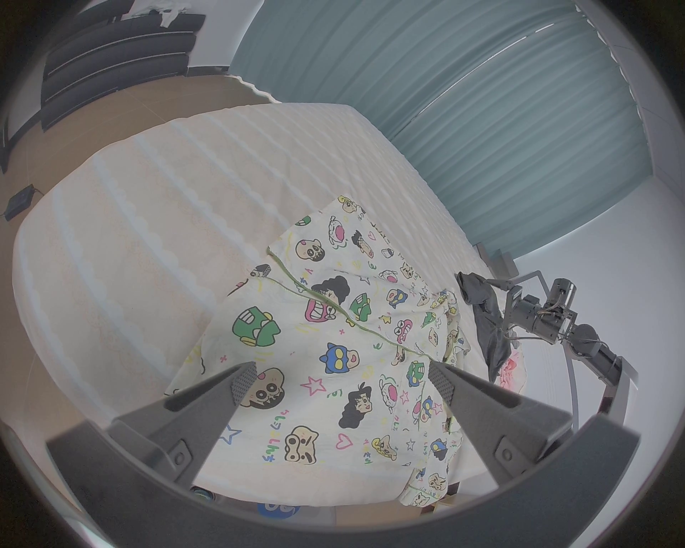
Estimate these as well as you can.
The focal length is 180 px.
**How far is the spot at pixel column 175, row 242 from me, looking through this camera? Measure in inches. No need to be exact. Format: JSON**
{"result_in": 6}

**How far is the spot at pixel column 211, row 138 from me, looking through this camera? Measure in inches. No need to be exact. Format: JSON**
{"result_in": 9}

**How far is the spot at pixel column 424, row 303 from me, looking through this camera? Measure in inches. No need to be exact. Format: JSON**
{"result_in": 16}

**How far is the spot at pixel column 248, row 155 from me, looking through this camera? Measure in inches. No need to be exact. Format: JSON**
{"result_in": 11}

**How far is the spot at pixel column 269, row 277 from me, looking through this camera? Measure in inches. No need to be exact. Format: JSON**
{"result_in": 8}

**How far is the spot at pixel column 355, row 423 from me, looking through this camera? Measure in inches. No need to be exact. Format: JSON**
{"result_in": 8}

